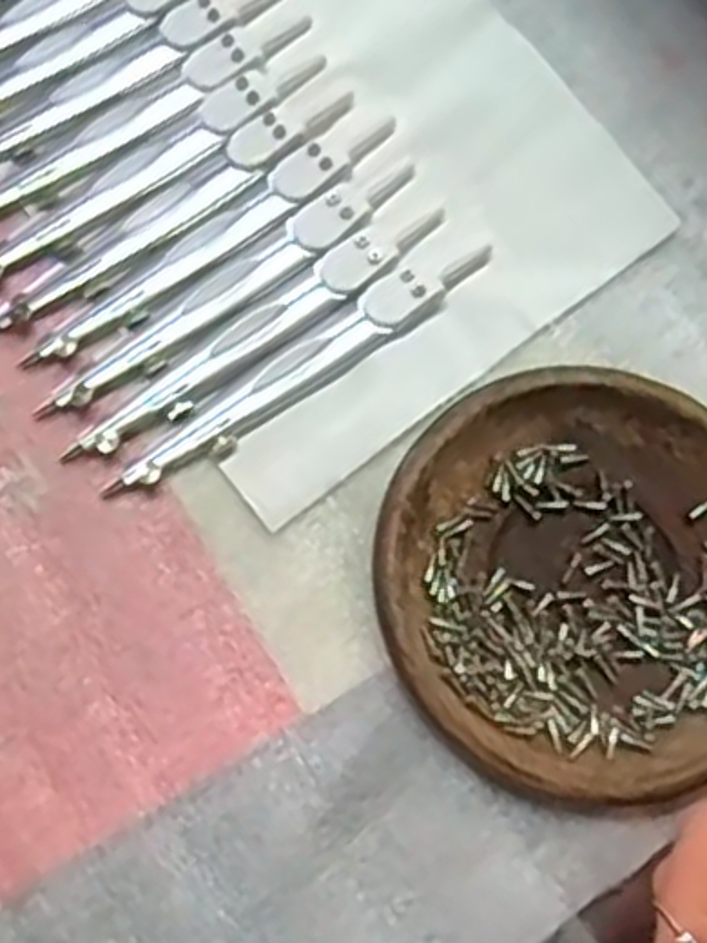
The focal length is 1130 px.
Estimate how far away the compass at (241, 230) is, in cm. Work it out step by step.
Edges: (56, 359), (384, 114)
Physical span ≈ 12.1 cm
Span in the image = √((384 - 56)² + (359 - 114)²) = 409 px
Depth = focal length · physical span / span in the image = 1130 · 12.1 / 409 = 33.4 cm
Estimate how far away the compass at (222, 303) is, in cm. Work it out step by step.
Edges: (44, 414), (405, 158)
Physical span ≈ 13.0 cm
Span in the image = √((405 - 44)² + (414 - 158)²) = 443 px
Depth = focal length · physical span / span in the image = 1130 · 13.0 / 443 = 33.2 cm
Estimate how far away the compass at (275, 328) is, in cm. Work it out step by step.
Edges: (90, 452), (426, 201)
Physical span ≈ 12.2 cm
Span in the image = √((426 - 90)² + (452 - 201)²) = 419 px
Depth = focal length · physical span / span in the image = 1130 · 12.2 / 419 = 32.9 cm
